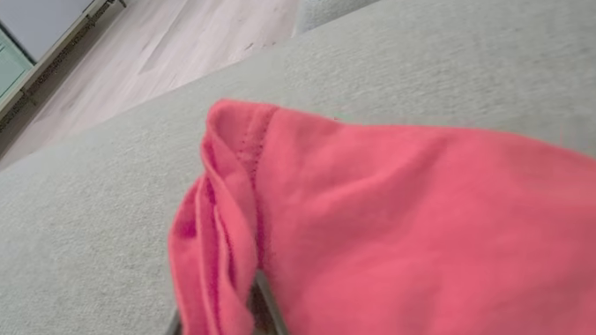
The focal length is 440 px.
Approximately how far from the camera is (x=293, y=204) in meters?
0.123

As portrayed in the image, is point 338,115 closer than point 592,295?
No

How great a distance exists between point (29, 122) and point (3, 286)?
2190mm

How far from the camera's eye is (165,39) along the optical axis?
191.2 centimetres

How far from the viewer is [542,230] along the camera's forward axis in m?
0.110

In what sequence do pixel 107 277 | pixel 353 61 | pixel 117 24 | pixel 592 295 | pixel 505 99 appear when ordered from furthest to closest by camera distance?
pixel 117 24 → pixel 353 61 → pixel 107 277 → pixel 505 99 → pixel 592 295

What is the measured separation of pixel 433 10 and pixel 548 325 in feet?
0.652

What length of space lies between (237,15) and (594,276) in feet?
5.558

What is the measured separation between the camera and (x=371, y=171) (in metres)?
0.130

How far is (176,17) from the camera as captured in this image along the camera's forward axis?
81.52 inches

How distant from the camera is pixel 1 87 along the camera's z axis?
193.8 cm

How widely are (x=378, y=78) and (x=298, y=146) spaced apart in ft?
0.353

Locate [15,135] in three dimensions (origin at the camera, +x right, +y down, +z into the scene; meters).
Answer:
(-1.410, -0.181, 2.032)

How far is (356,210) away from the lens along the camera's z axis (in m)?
0.123

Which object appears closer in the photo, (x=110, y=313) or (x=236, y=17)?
(x=110, y=313)

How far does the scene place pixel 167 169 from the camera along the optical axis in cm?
25.1

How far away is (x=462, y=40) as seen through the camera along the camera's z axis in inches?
8.61

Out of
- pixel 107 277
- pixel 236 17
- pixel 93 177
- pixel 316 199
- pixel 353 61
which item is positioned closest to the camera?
pixel 316 199

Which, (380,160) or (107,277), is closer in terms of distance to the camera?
(380,160)

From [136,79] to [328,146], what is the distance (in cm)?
174.2

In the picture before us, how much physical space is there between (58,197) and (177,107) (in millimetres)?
113

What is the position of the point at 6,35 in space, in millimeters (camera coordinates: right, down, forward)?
(-1405, -654, 2023)

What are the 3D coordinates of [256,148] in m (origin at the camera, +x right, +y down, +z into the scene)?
(-0.012, -0.005, 0.128)
